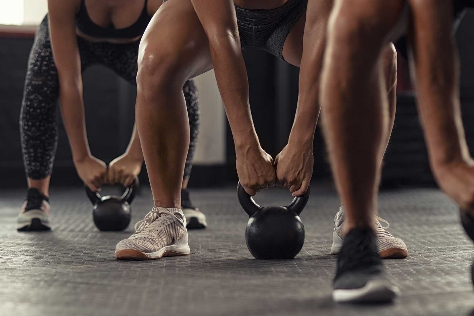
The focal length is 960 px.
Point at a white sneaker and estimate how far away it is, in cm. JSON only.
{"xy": [381, 240], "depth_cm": 302.5}
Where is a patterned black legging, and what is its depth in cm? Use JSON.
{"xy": [49, 95], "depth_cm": 400.8}
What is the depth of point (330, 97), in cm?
235.5
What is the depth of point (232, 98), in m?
2.923
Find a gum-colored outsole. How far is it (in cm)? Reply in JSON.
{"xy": [142, 254], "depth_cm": 299.6}
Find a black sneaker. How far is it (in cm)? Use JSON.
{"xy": [361, 271], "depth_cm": 234.4}
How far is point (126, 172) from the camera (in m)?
3.862
